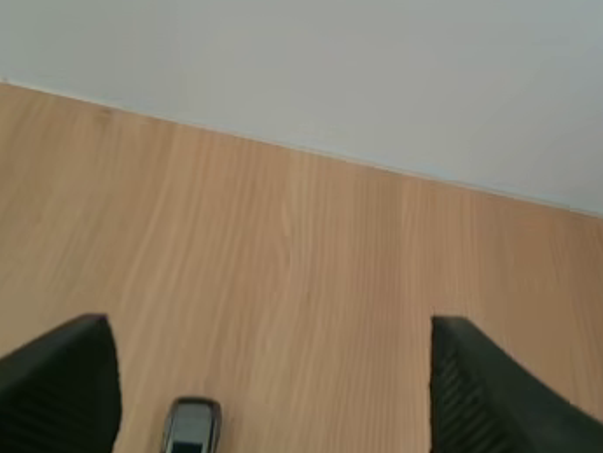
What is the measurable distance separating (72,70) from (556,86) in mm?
321

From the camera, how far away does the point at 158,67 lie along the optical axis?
446mm

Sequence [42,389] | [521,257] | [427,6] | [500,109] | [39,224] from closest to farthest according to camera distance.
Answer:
[42,389]
[427,6]
[39,224]
[500,109]
[521,257]

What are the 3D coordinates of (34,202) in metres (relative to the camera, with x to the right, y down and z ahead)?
(-0.160, -0.016, 0.419)

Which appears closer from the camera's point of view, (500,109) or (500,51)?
(500,51)

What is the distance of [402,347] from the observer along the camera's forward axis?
407 millimetres

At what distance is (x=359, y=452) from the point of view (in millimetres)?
365

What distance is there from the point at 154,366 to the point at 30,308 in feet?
0.243

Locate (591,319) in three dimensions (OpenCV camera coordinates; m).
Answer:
(0.194, 0.062, 0.448)

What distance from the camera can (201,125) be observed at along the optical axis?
1.587 ft

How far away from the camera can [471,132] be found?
458mm

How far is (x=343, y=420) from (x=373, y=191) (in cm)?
17.0

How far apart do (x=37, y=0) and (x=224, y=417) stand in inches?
10.72

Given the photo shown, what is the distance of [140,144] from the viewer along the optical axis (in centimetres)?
46.4

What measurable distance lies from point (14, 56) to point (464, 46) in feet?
0.970

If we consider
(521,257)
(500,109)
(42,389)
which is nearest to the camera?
(42,389)

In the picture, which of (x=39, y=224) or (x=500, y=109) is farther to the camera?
(x=500, y=109)

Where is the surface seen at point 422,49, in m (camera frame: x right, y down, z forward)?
(0.075, -0.110, 0.410)

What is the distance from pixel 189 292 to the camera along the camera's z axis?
0.403m

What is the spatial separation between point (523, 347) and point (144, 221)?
0.249 meters

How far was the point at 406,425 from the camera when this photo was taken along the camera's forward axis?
14.89 inches

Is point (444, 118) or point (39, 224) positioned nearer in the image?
point (39, 224)

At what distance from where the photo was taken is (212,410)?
34.3 cm
